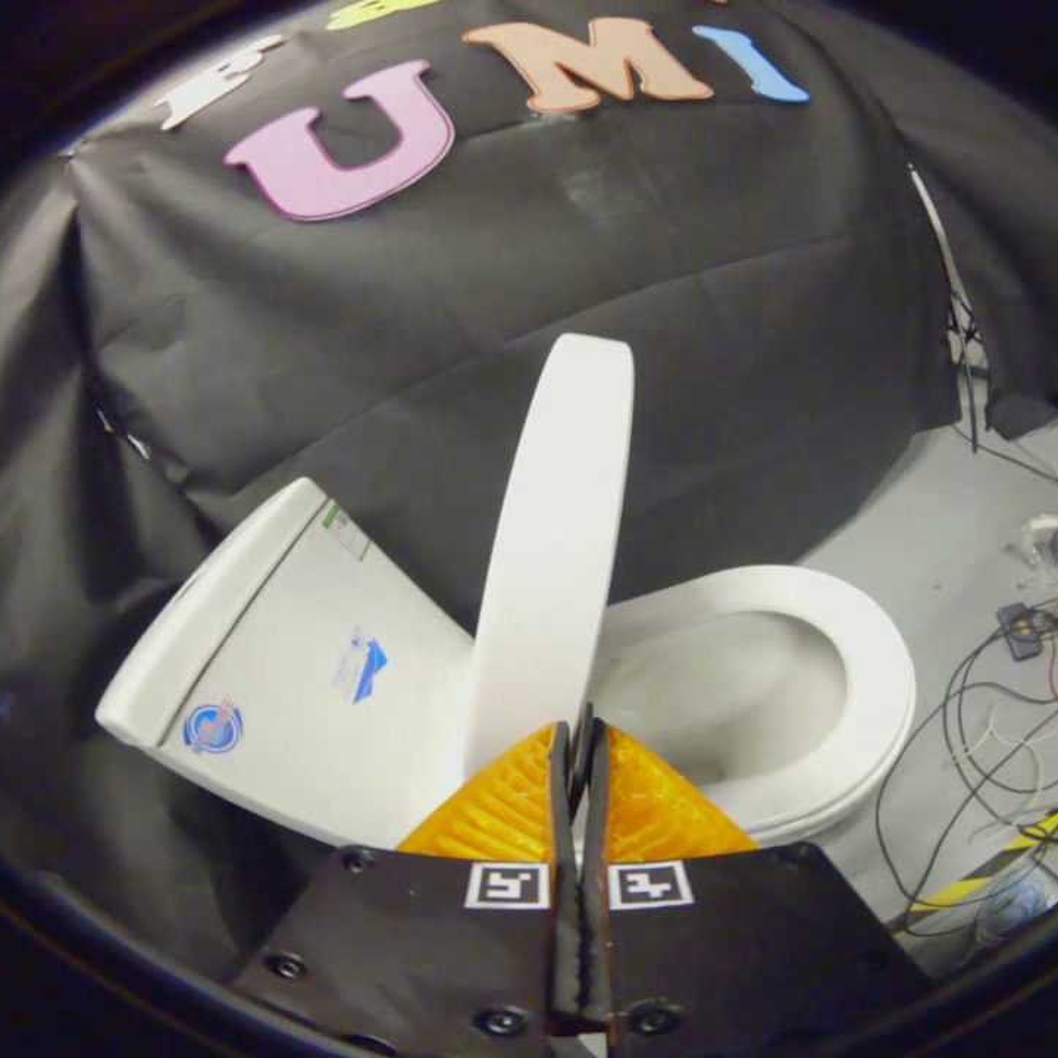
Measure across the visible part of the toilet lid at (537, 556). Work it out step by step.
Physical span ≈ 3.2 cm
Endpoints: (494, 548), (611, 571)
Span in pixels = √((611 − 494)² + (571 − 548)²) = 119 px
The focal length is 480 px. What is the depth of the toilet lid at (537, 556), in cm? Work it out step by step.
Depth = focal length × physical span ÷ span in pixels = 480 × 3.2 ÷ 119 = 12.9 cm
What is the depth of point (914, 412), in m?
0.896
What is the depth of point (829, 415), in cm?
80.8
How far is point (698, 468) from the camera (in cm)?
78.6
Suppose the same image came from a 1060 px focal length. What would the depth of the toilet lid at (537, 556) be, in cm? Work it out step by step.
Depth = focal length × physical span ÷ span in pixels = 1060 × 3.2 ÷ 119 = 28.5 cm
